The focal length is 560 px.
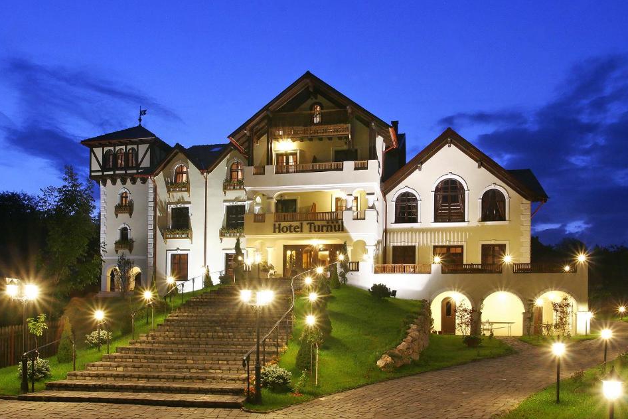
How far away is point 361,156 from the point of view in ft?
106

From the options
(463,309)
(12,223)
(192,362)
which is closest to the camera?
(192,362)

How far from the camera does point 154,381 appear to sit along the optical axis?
16.7 metres

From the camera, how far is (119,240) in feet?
122

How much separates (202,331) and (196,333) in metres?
0.28

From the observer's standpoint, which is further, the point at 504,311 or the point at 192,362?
the point at 504,311

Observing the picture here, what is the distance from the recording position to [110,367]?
59.5 ft

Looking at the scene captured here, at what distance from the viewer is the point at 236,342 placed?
19.4m

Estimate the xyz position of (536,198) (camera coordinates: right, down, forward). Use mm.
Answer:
(12632, -602, 31618)

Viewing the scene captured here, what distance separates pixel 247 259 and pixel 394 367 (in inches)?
623

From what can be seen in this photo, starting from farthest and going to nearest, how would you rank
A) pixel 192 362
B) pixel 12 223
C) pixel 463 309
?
pixel 12 223, pixel 463 309, pixel 192 362

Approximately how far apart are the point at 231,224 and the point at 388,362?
64.4 feet

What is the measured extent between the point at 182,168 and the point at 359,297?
16.5 meters

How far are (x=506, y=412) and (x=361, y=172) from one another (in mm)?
19088

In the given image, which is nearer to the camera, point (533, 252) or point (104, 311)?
point (104, 311)

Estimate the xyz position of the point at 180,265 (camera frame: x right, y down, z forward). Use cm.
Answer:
(-864, 366, 3616)

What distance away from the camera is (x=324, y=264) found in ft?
105

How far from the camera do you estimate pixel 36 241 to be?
172 ft

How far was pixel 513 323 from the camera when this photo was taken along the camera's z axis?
28.5 metres

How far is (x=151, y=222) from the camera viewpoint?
36224 millimetres

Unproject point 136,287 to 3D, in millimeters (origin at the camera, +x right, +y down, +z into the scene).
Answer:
(-11405, 5031, 35774)

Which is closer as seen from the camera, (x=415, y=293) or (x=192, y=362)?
(x=192, y=362)

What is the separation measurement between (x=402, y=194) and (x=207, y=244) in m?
12.7
